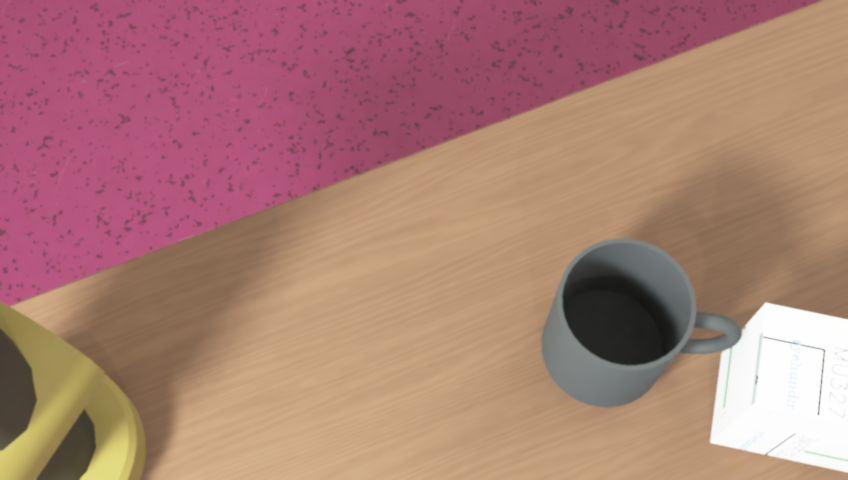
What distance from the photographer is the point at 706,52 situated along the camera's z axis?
33.85 inches

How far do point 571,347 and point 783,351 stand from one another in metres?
0.12

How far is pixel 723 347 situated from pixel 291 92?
1.14 meters

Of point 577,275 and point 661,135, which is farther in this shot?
point 661,135

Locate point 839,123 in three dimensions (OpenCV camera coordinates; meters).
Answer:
(0.300, -0.084, 0.839)

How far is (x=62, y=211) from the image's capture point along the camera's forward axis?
5.549 feet

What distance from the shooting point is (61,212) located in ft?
5.55

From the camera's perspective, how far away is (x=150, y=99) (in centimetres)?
176.1

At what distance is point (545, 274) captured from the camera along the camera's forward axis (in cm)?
79.4

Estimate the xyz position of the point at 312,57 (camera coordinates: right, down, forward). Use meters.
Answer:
(-0.172, -0.282, 1.791)

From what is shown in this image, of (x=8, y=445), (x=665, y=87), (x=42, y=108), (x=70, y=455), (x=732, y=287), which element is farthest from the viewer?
(x=42, y=108)

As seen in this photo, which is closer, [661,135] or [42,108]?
[661,135]

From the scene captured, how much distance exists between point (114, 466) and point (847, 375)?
437mm

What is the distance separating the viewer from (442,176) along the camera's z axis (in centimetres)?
82.0

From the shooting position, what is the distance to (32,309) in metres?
0.78

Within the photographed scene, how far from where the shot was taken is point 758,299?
31.05 inches

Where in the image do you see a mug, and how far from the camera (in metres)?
(624,322), 0.777 metres

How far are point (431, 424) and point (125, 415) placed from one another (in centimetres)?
19.4
